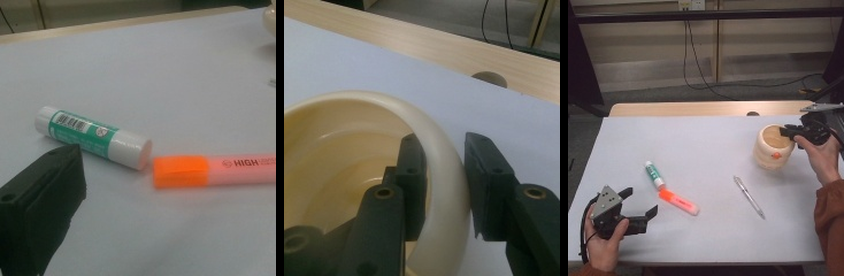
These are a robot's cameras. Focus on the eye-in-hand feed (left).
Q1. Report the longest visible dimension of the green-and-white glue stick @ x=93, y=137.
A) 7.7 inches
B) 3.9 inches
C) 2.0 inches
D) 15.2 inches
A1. B)

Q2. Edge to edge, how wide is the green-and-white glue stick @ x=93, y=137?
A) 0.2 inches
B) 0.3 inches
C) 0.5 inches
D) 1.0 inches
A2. D)

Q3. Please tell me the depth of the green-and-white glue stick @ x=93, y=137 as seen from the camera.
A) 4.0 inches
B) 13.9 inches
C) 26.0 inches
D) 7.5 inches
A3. D)

